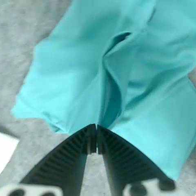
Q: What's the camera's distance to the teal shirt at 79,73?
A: ~232 mm
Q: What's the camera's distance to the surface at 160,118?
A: ~231 mm
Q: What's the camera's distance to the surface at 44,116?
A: ~257 mm
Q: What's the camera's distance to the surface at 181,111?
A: ~224 mm
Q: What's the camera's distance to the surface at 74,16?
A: ~220 mm
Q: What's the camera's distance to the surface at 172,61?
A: ~211 mm
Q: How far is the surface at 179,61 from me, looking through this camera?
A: ~209 mm
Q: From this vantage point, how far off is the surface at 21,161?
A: ~294 mm
